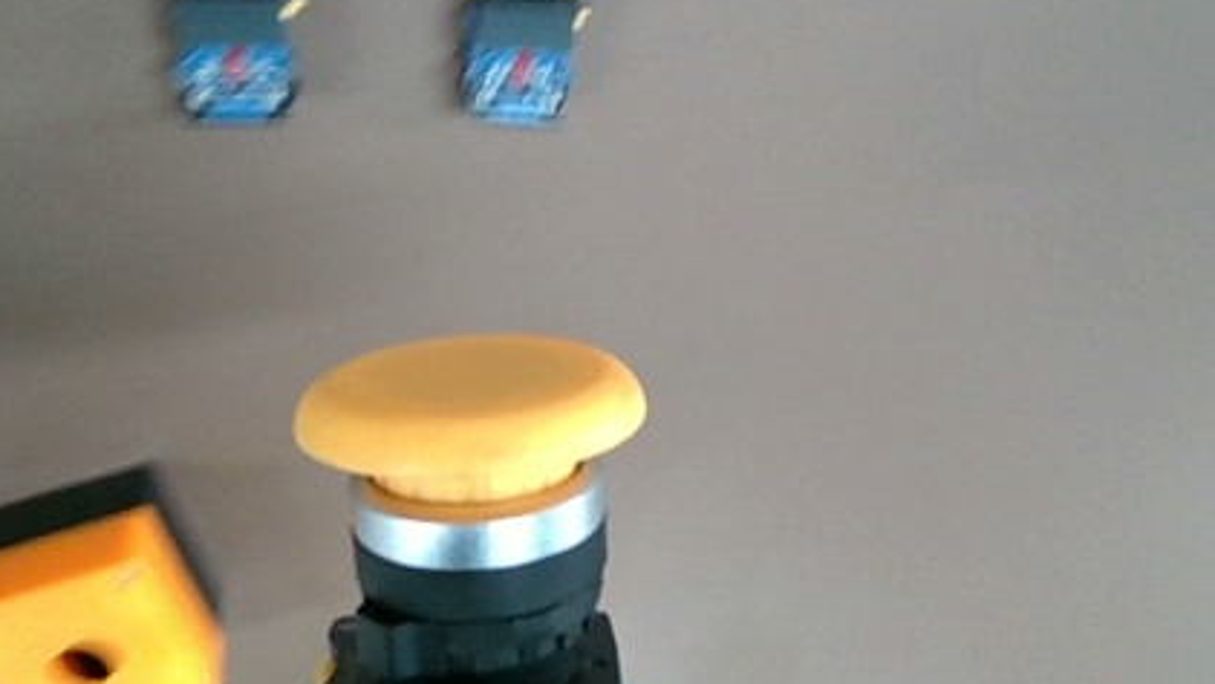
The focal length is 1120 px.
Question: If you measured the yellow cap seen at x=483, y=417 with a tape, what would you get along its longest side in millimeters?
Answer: 40 mm

